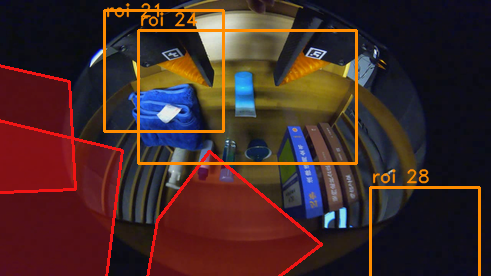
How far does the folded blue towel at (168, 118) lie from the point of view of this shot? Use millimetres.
208 mm from the camera.

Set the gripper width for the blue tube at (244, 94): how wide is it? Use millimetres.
The blue tube at (244, 94): about 36 mm.

